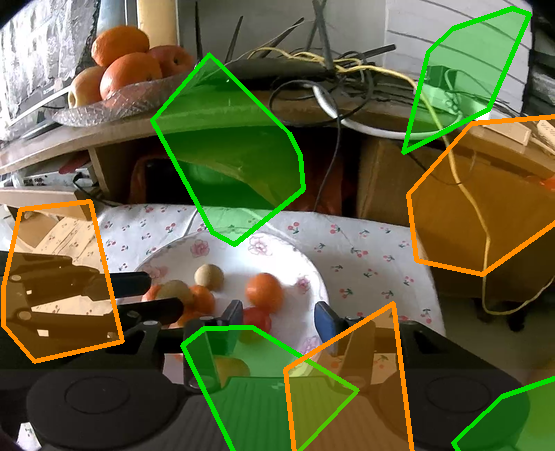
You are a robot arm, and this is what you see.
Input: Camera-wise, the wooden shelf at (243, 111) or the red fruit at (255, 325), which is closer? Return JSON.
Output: {"estimate": "red fruit"}
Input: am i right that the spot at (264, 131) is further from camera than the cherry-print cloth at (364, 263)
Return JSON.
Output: {"estimate": true}
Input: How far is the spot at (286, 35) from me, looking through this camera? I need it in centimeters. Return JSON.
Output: {"estimate_cm": 42.7}
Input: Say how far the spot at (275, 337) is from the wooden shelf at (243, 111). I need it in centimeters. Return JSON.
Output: {"estimate_cm": 21.8}
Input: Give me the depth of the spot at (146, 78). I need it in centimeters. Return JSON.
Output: {"estimate_cm": 22.3}
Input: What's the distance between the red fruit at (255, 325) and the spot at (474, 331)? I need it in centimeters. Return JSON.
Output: {"estimate_cm": 55.4}
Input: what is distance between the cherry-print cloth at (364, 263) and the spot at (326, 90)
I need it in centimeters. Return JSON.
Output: {"estimate_cm": 18.9}
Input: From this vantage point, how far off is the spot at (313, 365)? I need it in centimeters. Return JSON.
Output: {"estimate_cm": 15.1}
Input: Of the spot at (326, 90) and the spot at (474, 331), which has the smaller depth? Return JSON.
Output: {"estimate": "spot at (326, 90)"}
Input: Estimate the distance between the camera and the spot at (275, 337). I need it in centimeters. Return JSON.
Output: {"estimate_cm": 19.4}
